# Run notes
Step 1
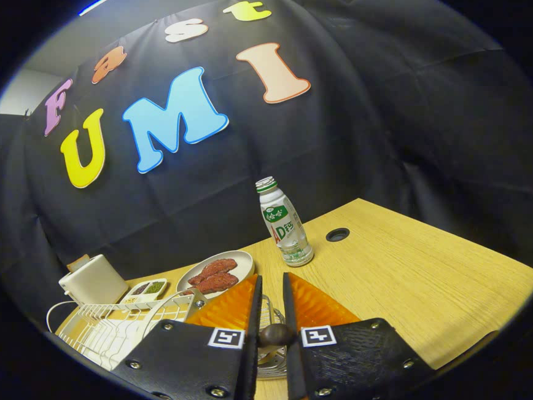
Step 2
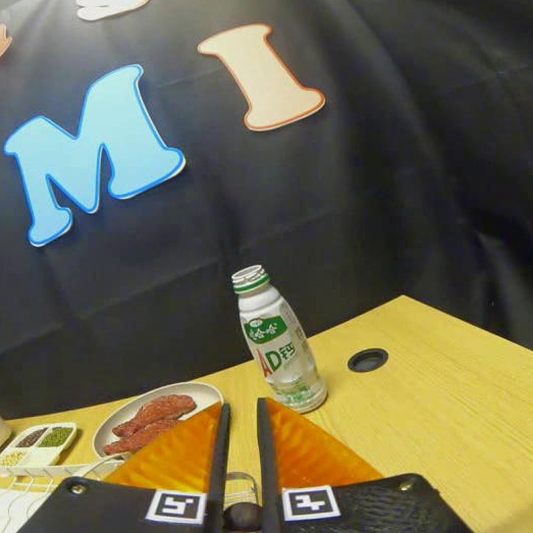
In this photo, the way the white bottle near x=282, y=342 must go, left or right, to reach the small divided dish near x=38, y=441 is left.
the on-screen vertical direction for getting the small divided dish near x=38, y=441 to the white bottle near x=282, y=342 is up
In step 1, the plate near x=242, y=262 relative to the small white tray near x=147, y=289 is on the right.
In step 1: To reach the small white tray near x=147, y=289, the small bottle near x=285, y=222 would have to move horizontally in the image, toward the left.
